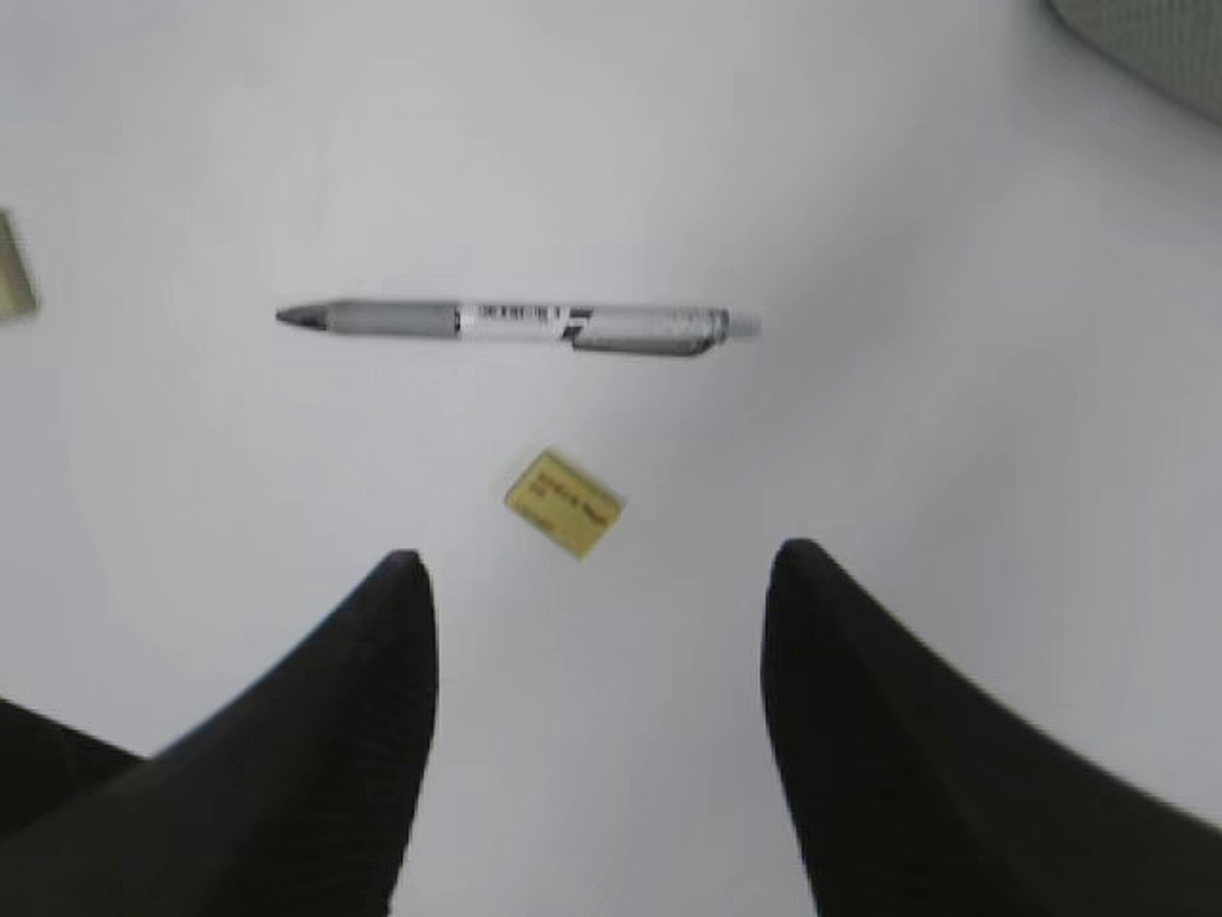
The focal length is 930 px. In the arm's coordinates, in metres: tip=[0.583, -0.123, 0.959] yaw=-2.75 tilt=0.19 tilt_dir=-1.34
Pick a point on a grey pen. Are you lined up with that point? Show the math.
Grey pen: pixel (518, 321)
Going straight down, the gripper lands at: (577, 366)
Gap right in the picture ≈ -0.019 m
Gap up in the picture ≈ 0.015 m
Picture right, in the arm's axes = (cos(yaw), sin(yaw)) = (cos(-2.75), sin(-2.75)) = (-0.924, -0.382)
Picture up, in the arm's axes = (-sin(yaw), cos(yaw)) = (0.382, -0.924)
Move = gap right × picture right + gap up × picture up = -0.019 × (-0.924, -0.382) + 0.015 × (0.382, -0.924) = (0.023, -0.007) m
Goal = tip + move = (0.583, -0.123) + (0.023, -0.007) = (0.606, -0.130) m
Length of the move = √(0.023² + (-0.007)²) = 0.024 m
Lined up (within 0.02 m)? 0.024 ≥ 0.02, so no
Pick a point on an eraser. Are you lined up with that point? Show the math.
Eraser: pixel (568, 505)
Going straight down, the gripper lands at: (577, 366)
Gap right in the picture ≈ -0.004 m
Gap up in the picture ≈ -0.044 m
Picture right, in the arm's axes = (cos(yaw), sin(yaw)) = (cos(-2.75), sin(-2.75)) = (-0.924, -0.382)
Picture up, in the arm's axes = (-sin(yaw), cos(yaw)) = (0.382, -0.924)
Move = gap right × picture right + gap up × picture up = -0.004 × (-0.924, -0.382) + (-0.044) × (0.382, -0.924) = (-0.013, 0.042) m
Goal = tip + move = (0.583, -0.123) + (-0.013, 0.042) = (0.570, -0.081) m
Length of the move = √((-0.013)² + 0.042²) = 0.044 m
Lined up (within 0.02 m)? 0.044 ≥ 0.02, so no
